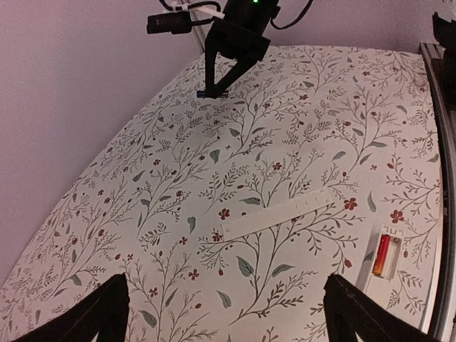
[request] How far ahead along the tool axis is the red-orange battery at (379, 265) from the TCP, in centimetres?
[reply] 7.4 centimetres
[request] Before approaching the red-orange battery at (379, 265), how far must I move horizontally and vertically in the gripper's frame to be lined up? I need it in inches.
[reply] Right: 6.0 inches, then down: 3.4 inches
